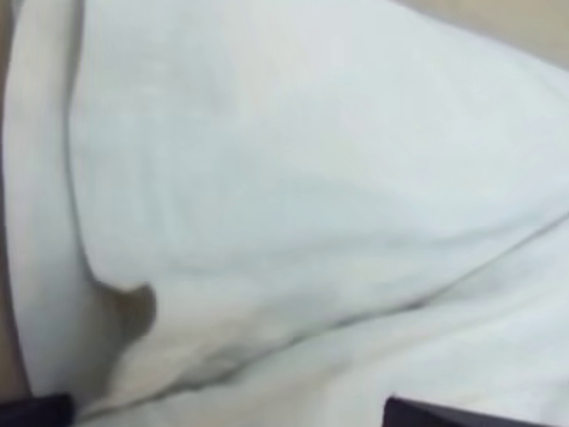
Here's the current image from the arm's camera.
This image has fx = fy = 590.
[request] Farther one, the t-shirt seen at (336, 148) or the spot at pixel (17, 372)?
[reply] t-shirt seen at (336, 148)
[request] Okay, how far behind the spot at pixel (55, 95) does the spot at pixel (335, 239) sit? (in millimeters) Roughly is fine. Leave out the unit.
[reply] 35
[request] Say how far the t-shirt seen at (336, 148) is from the spot at pixel (17, 372). (in millimeters) Roughly is fine. Leave out the unit.
[reply] 91
[request] Which one is closer up, the spot at pixel (470, 307) or the spot at pixel (185, 321)?
[reply] spot at pixel (185, 321)
[request] How far back from the lens is the spot at pixel (540, 384)? (in millimeters) Roughly is fine. Leave out the unit.
[reply] 209
[request] distance camera the spot at pixel (511, 342)
(in millimeters) Roughly is fine. Leave out the unit.
[reply] 188
[request] Kindly provide the distance between the spot at pixel (511, 342) and the spot at pixel (470, 307). (in millimeters) Roughly is fine. Leave out the unit.
[reply] 32
